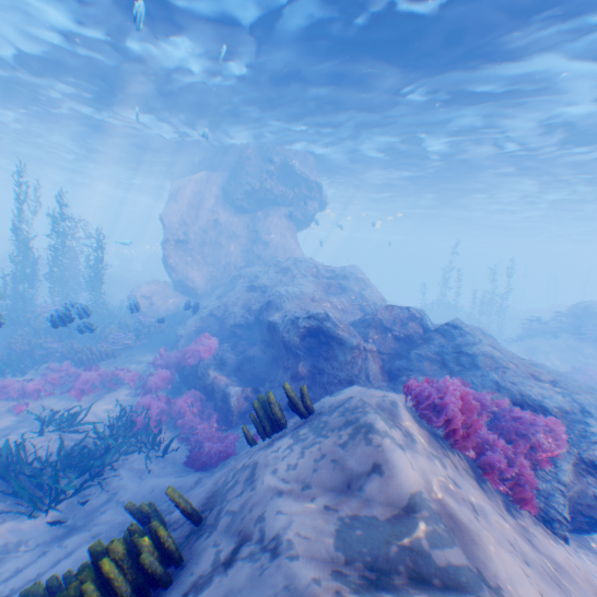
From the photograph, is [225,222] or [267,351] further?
[225,222]

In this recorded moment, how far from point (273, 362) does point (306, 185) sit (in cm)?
1505

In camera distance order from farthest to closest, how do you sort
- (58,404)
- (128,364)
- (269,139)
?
1. (269,139)
2. (128,364)
3. (58,404)

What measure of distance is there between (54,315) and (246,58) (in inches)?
451

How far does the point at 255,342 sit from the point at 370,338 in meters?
4.47

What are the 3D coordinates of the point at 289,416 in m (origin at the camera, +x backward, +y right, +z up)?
(-9.41, -0.27, -3.17)

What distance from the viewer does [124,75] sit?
604 inches

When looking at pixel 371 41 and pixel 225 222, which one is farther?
pixel 225 222

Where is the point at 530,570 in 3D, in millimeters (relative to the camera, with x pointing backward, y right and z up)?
(-3804, 2444, -2873)

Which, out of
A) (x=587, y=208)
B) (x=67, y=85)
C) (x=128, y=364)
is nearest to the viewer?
(x=128, y=364)

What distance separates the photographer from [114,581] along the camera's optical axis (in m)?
3.29

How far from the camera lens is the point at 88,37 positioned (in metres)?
12.7

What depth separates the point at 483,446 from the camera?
19.3 ft

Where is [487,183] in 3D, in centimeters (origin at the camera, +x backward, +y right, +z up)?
(-2739, 1425, 876)

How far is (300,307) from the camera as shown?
12796mm

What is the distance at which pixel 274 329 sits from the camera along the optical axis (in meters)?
11.1

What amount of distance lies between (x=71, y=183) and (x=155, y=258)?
1521 centimetres

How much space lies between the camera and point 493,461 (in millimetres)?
5649

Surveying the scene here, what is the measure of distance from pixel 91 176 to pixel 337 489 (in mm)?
45832

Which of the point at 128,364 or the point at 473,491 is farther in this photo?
the point at 128,364

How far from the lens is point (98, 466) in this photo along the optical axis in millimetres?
8206

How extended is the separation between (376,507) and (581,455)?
5.53 m

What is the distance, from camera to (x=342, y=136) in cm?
2032
